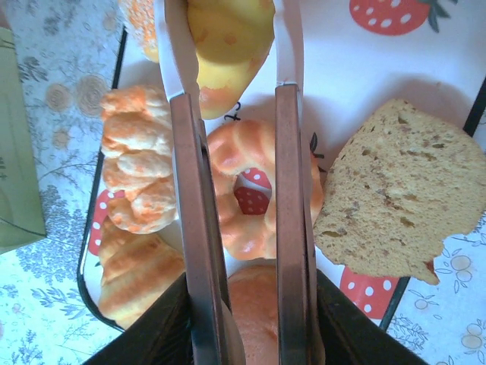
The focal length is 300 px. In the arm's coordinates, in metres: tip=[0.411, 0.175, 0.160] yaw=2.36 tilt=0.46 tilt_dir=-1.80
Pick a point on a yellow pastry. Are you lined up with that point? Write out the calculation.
Yellow pastry: pixel (228, 46)
Where the gripper would land: (250, 284)
Gap right in the picture ~ -0.017 m
Gap up in the picture ~ 0.088 m
Picture right, in the arm's axes = (cos(yaw), sin(yaw)) = (cos(2.36), sin(2.36)) = (-0.710, 0.704)
Picture up, in the arm's axes = (-sin(yaw), cos(yaw)) = (-0.704, -0.710)
Move = gap right * picture right + gap up * picture up = -0.017 * (-0.710, 0.704) + 0.088 * (-0.704, -0.710) = (-0.050, -0.074) m
New position = tip + move = (0.411, 0.175) + (-0.050, -0.074) = (0.361, 0.101) m
Length of the move = sqrt((-0.050)**2 + (-0.074)**2) = 0.089 m
Lined up (within 0.02 m)? 0.089 >= 0.02, so no
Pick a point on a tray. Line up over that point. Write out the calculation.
Tray: pixel (342, 61)
Where the gripper would land: (250, 284)
Gap right in the picture ~ 0.035 m
Gap up in the picture ~ 0.111 m
Picture right, in the arm's axes = (cos(yaw), sin(yaw)) = (cos(2.36), sin(2.36)) = (-0.710, 0.704)
Picture up, in the arm's axes = (-sin(yaw), cos(yaw)) = (-0.704, -0.710)
Move = gap right * picture right + gap up * picture up = 0.035 * (-0.710, 0.704) + 0.111 * (-0.704, -0.710) = (-0.103, -0.054) m
New position = tip + move = (0.411, 0.175) + (-0.103, -0.054) = (0.308, 0.121) m
Length of the move = sqrt((-0.103)**2 + (-0.054)**2) = 0.116 m
Lined up before moving (within 0.02 m)? 0.116 >= 0.02, so no
